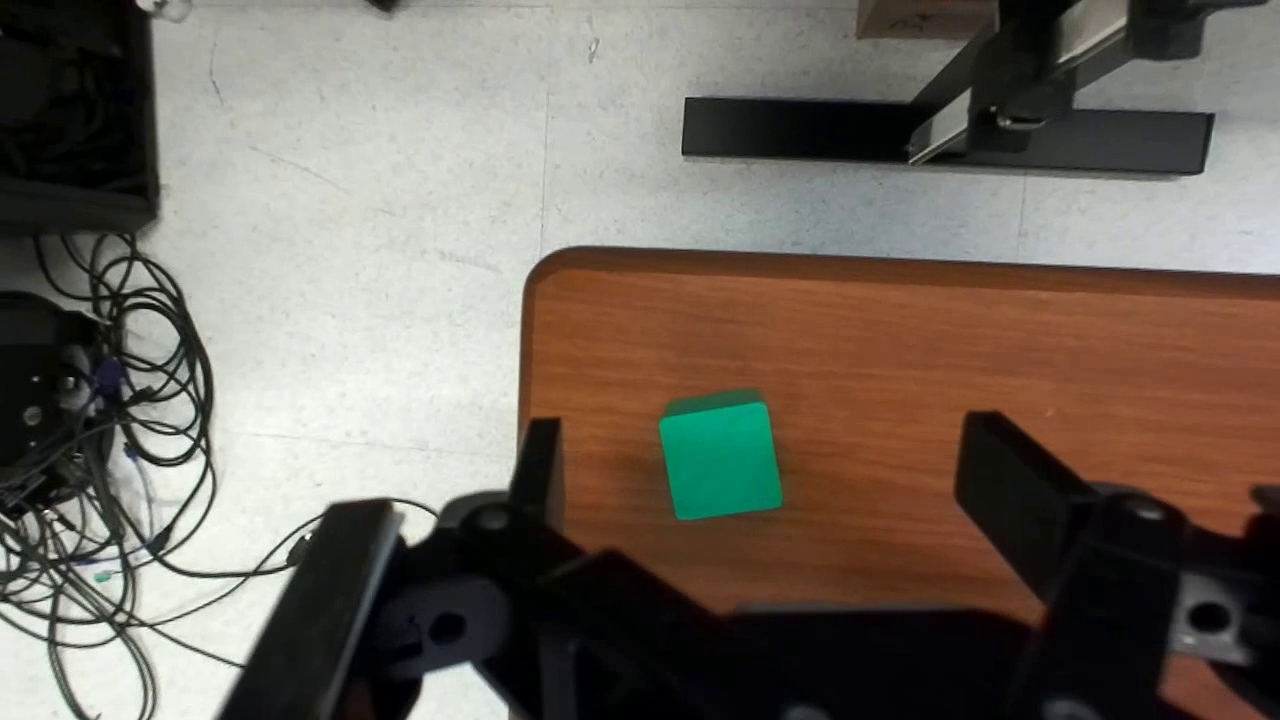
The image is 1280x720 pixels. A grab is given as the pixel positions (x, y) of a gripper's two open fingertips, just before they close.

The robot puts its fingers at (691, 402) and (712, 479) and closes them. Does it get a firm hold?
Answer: No

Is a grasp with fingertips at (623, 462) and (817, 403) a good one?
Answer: Yes

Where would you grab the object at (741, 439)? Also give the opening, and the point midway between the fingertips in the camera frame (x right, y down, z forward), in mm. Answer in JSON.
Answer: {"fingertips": [[635, 450], [808, 423]], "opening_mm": 49, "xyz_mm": [23, 21, 205]}

